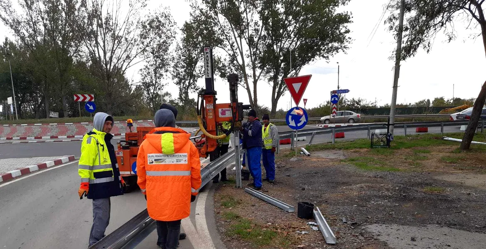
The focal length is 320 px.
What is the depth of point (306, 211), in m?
5.047
